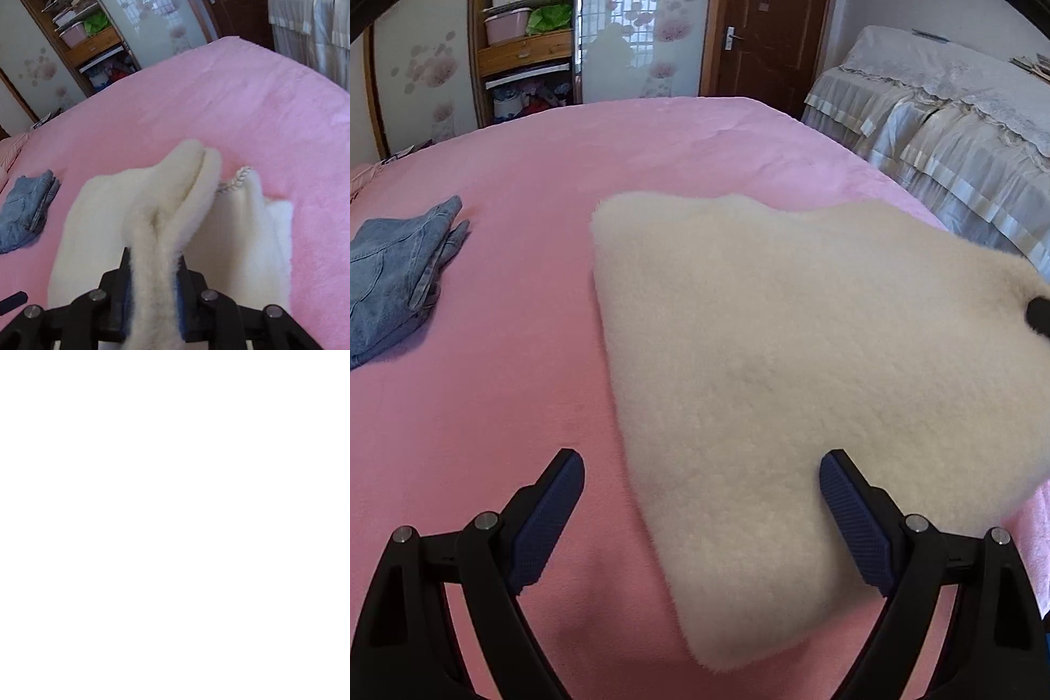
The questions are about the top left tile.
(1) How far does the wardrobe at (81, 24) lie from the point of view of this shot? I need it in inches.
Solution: 66.3
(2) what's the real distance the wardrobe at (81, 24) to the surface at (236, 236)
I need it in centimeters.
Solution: 240.7
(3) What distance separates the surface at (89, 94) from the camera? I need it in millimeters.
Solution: 2084
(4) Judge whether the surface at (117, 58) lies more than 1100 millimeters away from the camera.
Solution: Yes
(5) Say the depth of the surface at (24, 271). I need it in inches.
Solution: 15.3
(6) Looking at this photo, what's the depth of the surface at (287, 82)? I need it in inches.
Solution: 19.7
